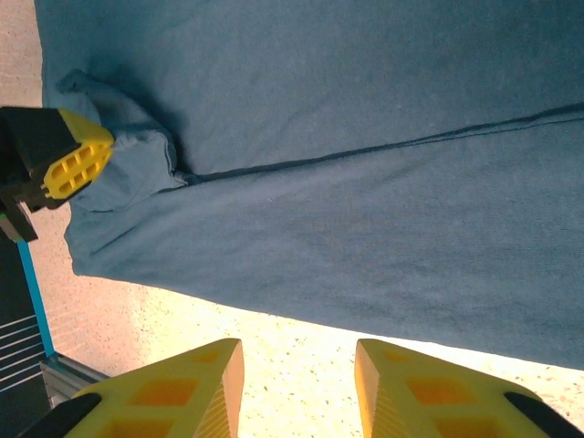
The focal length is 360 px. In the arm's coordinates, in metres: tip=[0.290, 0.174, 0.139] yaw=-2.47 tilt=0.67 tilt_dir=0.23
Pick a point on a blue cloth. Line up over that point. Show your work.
Blue cloth: pixel (444, 239)
Spot straight below the gripper: (435, 248)
Error right in the picture ≈ 0.005 m
Error up in the picture ≈ 0.006 m
Picture right, in the arm's axes = (cos(yaw), sin(yaw)) = (cos(-2.47), sin(-2.47)) = (-0.783, -0.622)
Picture up, in the arm's axes = (-sin(yaw), cos(yaw)) = (0.622, -0.783)
Move = error right × picture right + error up × picture up = 0.005 × (-0.783, -0.622) + 0.006 × (0.622, -0.783) = (0.000, -0.008) m
Goal = tip + move = (0.290, 0.174) + (0.000, -0.008) = (0.290, 0.166) m
Length of the move = √(0.000² + (-0.008)²) = 0.008 m
Lined up before the move (within 0.02 m)? 0.008 < 0.02, so yes
